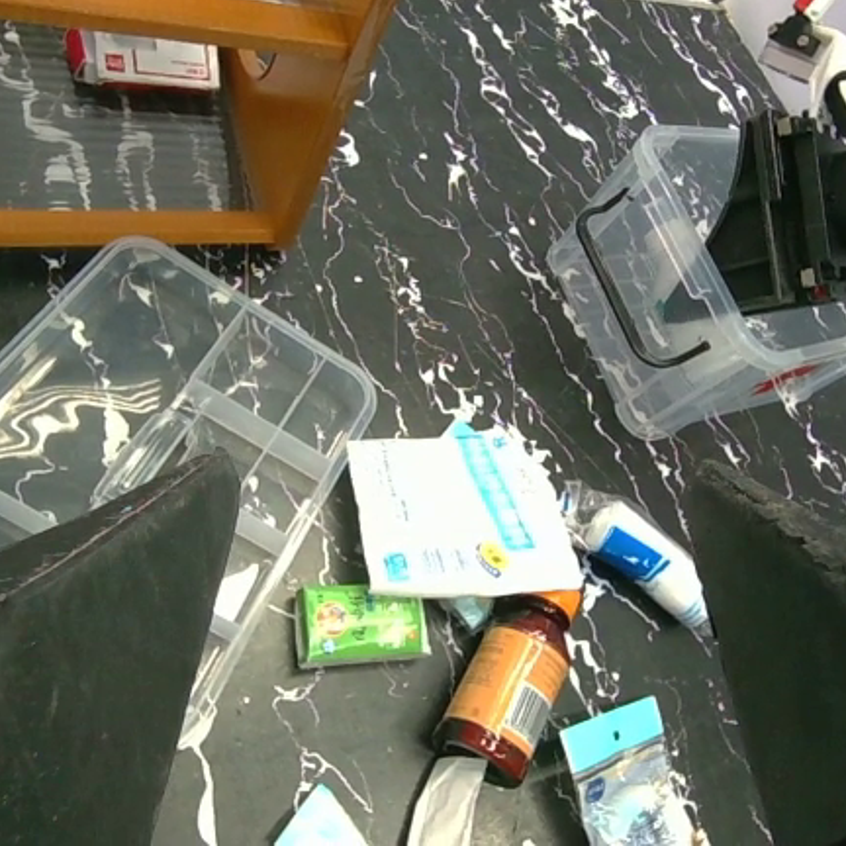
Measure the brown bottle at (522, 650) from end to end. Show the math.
Physical span: about 8.3 cm
Opposite edges: (479, 755), (546, 594)
Apparent span = sqrt((546 - 479)^2 + (755 - 594)^2) = 174 px
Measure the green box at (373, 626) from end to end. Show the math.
Physical span: about 6.0 cm
Opposite edges: (296, 626), (425, 626)
Apparent span = 425 - 296 = 129 px
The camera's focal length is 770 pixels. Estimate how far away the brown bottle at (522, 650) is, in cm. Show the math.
Distance = focal length * physical span / apparent span = 770 * 8.3 / 174 = 36.7 cm
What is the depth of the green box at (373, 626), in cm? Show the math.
Distance = focal length * physical span / apparent span = 770 * 6.0 / 129 = 35.8 cm
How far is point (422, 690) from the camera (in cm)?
37.2
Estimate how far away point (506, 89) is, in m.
0.62
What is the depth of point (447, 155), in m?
0.55
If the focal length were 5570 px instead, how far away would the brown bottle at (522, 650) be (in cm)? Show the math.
Distance = focal length * physical span / apparent span = 5570 * 8.3 / 174 = 265.7 cm
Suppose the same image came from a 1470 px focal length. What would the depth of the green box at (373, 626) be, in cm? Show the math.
Distance = focal length * physical span / apparent span = 1470 * 6.0 / 129 = 68.4 cm
